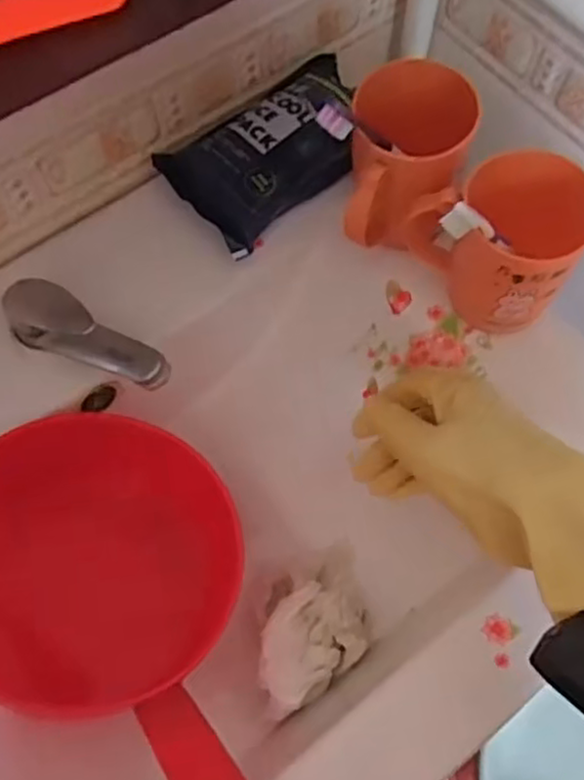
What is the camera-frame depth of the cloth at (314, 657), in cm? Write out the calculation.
Edges: (261, 684), (354, 598)
Real size parallel to the image plane ~ 8.7 cm
Size in pixels = sqrt((354 - 261)**2 + (684 - 598)**2) = 127 px
Focal length ~ 710 px
Depth = focal length * real size / size in pixels = 710 * 8.7 / 127 = 48.6 cm
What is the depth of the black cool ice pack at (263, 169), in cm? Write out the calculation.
Edges: (178, 196), (352, 92)
Real size parallel to the image plane ~ 15.7 cm
Size in pixels = sqrt((352 - 178)**2 + (196 - 92)**2) = 203 px
Depth = focal length * real size / size in pixels = 710 * 15.7 / 203 = 54.9 cm
